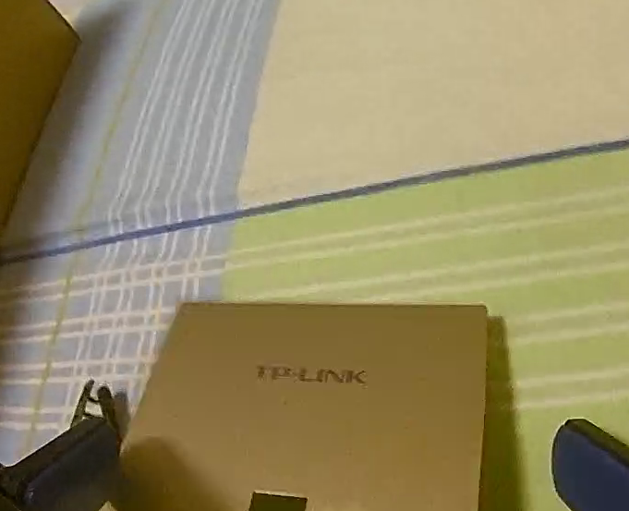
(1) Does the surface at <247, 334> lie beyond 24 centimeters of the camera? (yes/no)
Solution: no
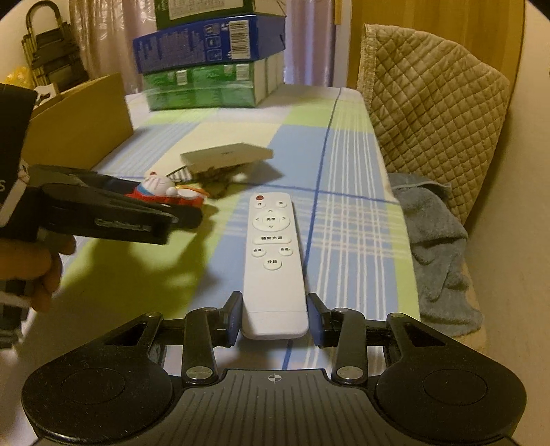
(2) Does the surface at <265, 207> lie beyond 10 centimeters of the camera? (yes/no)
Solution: yes
